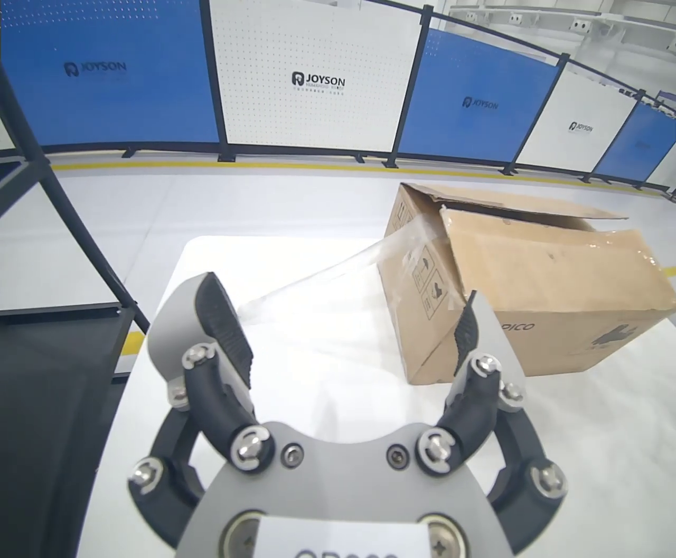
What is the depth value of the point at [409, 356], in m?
~0.322 meters.
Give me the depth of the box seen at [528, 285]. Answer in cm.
~24.0 centimeters.
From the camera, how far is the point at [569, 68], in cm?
~204.3 centimeters.
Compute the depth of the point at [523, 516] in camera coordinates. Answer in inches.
~2.2 inches.
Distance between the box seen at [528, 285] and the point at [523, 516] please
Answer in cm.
~23.5 centimeters.
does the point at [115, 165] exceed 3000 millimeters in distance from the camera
No.
